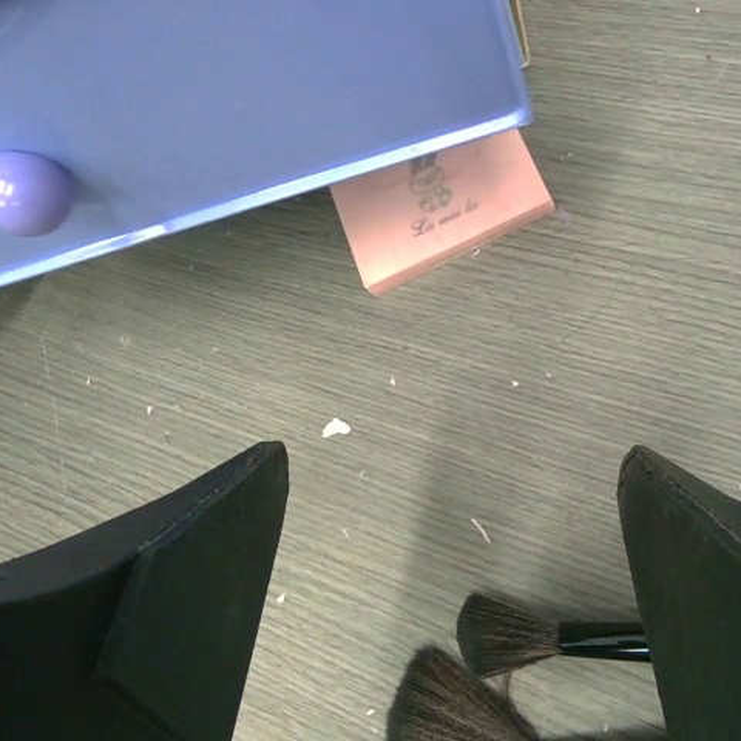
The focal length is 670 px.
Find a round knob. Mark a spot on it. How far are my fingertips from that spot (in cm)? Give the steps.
Where the fingertips would meet: pixel (447, 460), depth: about 14.9 cm
Round knob: pixel (20, 186), depth: about 13.4 cm
Forward = object depth - fingertip depth = 13.4 - 14.9 = -1.5 cm
Right of the fingertips: about -8.6 cm
Down from the fingertips: about -5.7 cm
Distance = sqrt(forward^2 + right^2 + down^2) = sqrt((-1.5)^2 + (-8.6)^2 + (-5.7)^2) = 10.4 cm
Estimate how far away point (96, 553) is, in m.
0.08
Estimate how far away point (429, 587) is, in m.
0.22
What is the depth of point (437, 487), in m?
0.23
